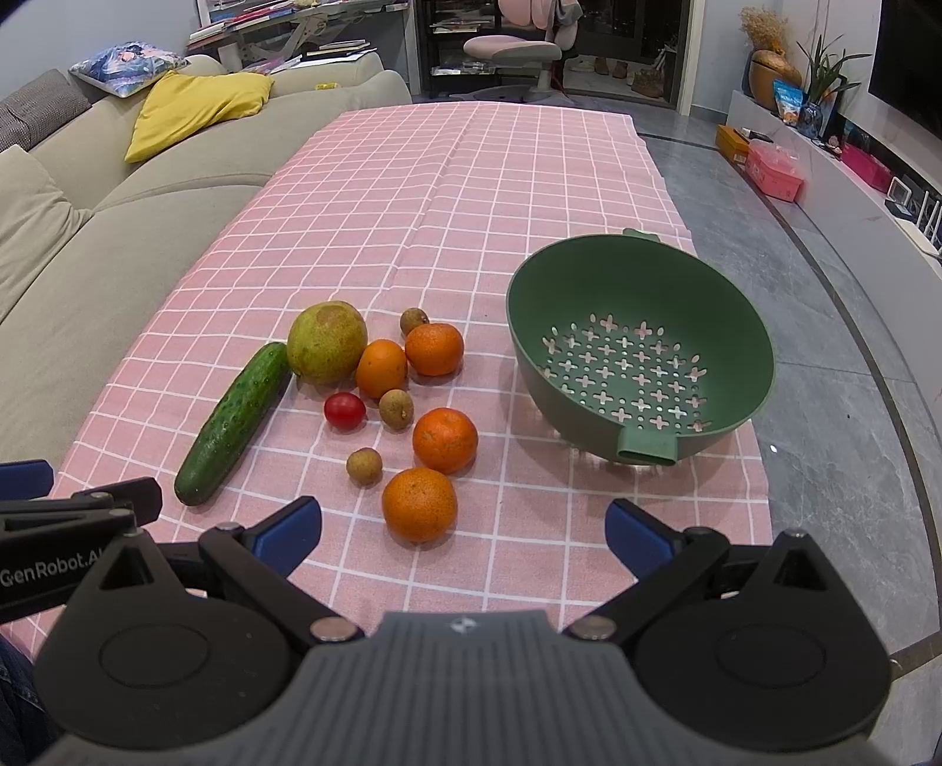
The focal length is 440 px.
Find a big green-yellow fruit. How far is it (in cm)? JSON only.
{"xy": [328, 333], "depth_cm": 31.0}
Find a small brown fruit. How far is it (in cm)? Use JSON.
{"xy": [397, 410], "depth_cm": 31.0}
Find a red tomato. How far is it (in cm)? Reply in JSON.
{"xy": [345, 410], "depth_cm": 31.2}
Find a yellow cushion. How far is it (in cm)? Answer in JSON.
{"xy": [181, 105], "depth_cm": 88.7}
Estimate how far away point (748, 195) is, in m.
1.427
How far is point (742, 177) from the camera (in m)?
1.545
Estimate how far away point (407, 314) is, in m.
0.369
